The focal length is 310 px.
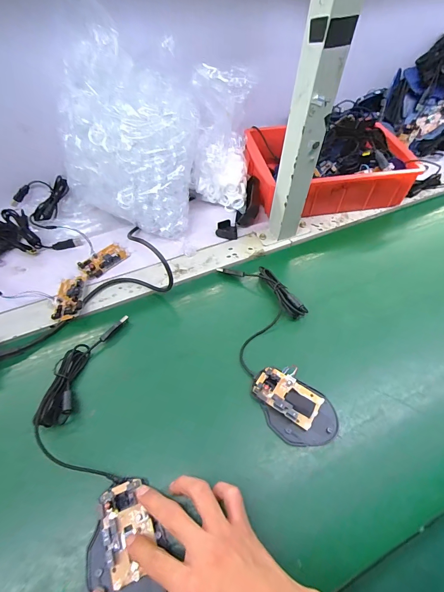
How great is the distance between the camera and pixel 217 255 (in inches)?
21.14

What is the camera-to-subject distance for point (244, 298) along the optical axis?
0.48 meters

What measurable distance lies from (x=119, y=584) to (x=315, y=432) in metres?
0.24

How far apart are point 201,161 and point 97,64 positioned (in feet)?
0.67

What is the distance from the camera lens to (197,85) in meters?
0.49

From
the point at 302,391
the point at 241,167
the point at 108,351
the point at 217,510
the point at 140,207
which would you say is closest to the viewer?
the point at 217,510

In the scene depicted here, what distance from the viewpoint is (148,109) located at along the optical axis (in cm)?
44.2

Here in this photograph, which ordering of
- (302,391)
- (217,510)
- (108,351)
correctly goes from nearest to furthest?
(217,510) → (302,391) → (108,351)

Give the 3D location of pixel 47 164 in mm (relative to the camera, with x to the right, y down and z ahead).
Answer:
(-605, -457, 1075)

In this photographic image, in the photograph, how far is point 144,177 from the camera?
0.47 metres

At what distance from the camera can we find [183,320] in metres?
0.47

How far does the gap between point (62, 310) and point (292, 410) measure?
0.36 meters

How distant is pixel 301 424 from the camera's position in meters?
0.37

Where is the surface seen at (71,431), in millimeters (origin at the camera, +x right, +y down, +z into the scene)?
(-180, 161, 368)

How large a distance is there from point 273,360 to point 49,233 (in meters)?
0.45

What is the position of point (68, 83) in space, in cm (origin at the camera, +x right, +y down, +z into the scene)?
(-21.7, -30.1, 43.9)

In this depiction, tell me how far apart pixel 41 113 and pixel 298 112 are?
35.53 inches

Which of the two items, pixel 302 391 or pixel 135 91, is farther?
pixel 135 91

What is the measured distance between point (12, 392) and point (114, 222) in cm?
32.1

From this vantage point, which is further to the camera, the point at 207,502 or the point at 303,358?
the point at 303,358

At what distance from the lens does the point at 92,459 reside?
34.9cm

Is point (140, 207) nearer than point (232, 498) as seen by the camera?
No

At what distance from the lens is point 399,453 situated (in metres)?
0.36
